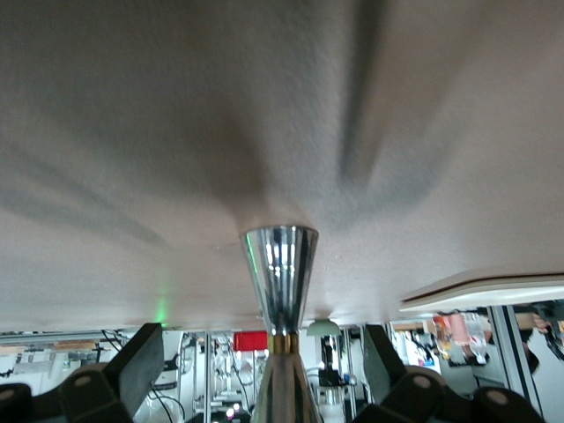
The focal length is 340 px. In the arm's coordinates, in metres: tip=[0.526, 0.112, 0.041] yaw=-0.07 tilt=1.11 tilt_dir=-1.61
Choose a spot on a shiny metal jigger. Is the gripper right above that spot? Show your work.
Shiny metal jigger: pixel (280, 268)
Spot straight below the gripper: (263, 344)
Offset right in the picture ≈ 0.011 m
Offset up in the picture ≈ 0.013 m
Picture right, in the arm's axes = (cos(yaw), sin(yaw)) = (cos(-0.07), sin(-0.07)) = (0.998, -0.070)
Picture up, in the arm's axes = (-sin(yaw), cos(yaw)) = (0.070, 0.998)
Move = offset right * picture right + offset up * picture up = 0.011 * (0.998, -0.070) + 0.013 * (0.070, 0.998) = (0.012, 0.012) m
Goal = tip + move = (0.526, 0.112) + (0.012, 0.012) = (0.538, 0.124) m
Distance to move = sqrt(0.012^2 + 0.012^2) = 0.017 m
Lined up (within 0.02 m)? 0.017 < 0.02, so yes
